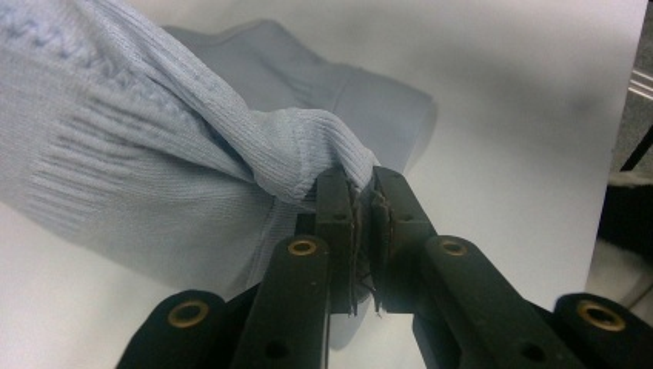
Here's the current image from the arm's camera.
am i right that pixel (71, 343) is further from camera than pixel (430, 297)
Answer:
Yes.
the depth at pixel (358, 94)?
Answer:
~23.0 centimetres.
How far would I have to move to get from pixel (339, 68) to pixel (462, 48) in a straight line?
Answer:
~9.9 centimetres.
Guess how far pixel (259, 40) is from the lens.
Answer:
~24.5 centimetres.
Pixel (462, 48) is how far from the camera?
Answer:
~25.7 centimetres.
Find the distance between pixel (71, 343) and pixel (358, 94).
Answer:
~22.5 centimetres.
How distant is pixel (259, 40) from pixel (425, 128)?
Answer:
~13.7 centimetres.
